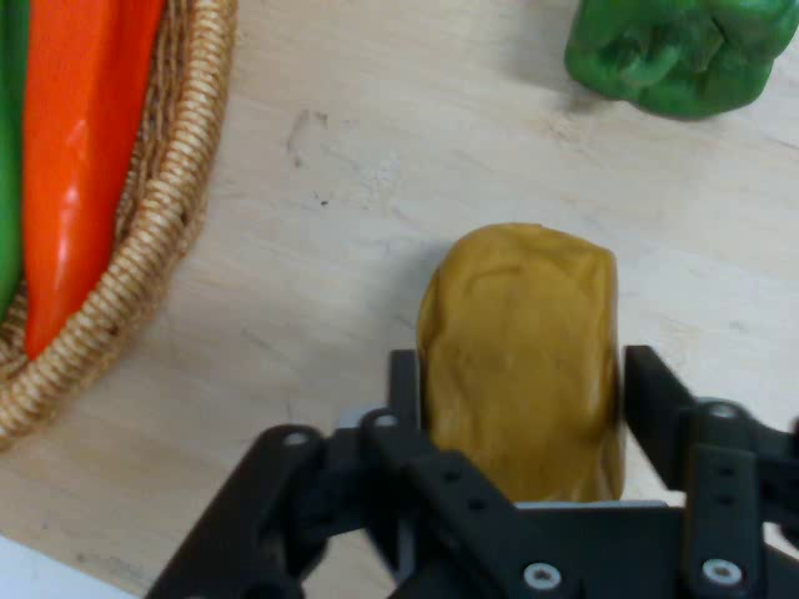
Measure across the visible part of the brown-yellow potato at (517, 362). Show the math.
Physical span ≈ 4.8 cm
Edges: (420, 366), (617, 359)
Apparent span = √((617 - 420)² + (366 - 359)²) = 197 px
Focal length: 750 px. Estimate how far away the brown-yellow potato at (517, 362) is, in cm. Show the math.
Distance = focal length · physical span / apparent span = 750 · 4.8 / 197 = 18.3 cm
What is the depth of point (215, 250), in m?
0.254
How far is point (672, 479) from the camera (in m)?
0.156
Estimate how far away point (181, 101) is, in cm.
19.3
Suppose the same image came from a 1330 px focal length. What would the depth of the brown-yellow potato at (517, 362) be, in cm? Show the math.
Distance = focal length · physical span / apparent span = 1330 · 4.8 / 197 = 32.4 cm
